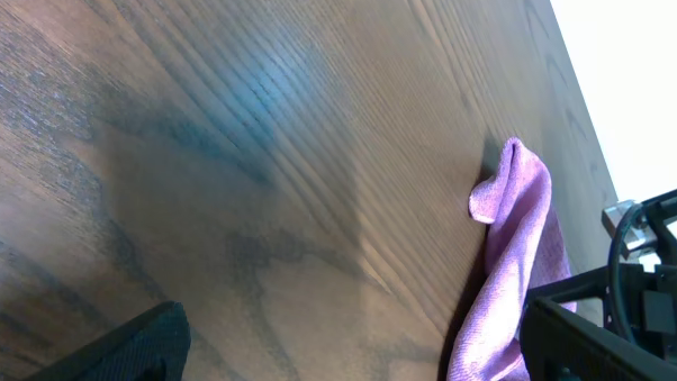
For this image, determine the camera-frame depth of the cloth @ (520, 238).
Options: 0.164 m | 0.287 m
0.287 m
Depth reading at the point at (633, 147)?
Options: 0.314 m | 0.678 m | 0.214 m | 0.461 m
0.678 m
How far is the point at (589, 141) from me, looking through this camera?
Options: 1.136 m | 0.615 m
0.615 m
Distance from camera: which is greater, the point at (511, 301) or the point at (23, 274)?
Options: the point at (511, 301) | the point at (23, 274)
the point at (511, 301)
